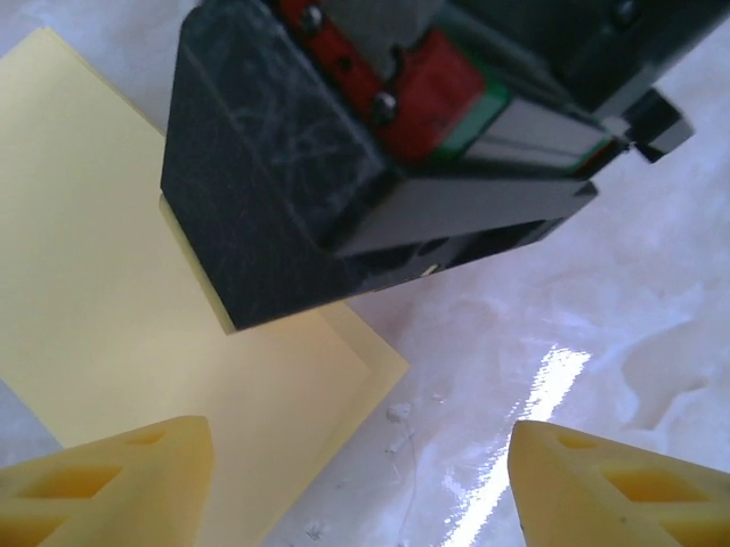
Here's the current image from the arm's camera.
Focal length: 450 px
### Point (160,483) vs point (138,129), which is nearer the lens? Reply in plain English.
Point (160,483) is closer to the camera.

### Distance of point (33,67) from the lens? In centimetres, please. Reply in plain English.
Approximately 16.8 cm.

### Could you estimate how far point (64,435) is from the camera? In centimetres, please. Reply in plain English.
Around 14.8 cm.

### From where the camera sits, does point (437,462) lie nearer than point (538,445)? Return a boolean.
False

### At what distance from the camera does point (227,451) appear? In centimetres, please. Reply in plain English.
It's 15.1 cm away.

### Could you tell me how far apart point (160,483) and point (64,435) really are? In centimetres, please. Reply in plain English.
10.3 cm or so.

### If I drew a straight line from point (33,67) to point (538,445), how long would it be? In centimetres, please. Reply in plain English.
The distance is about 20.9 cm.

